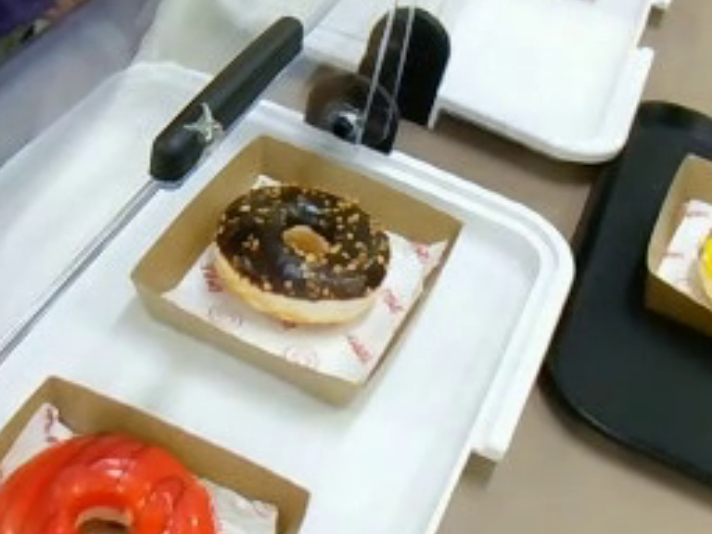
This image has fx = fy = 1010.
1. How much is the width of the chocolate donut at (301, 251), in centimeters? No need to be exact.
9 cm
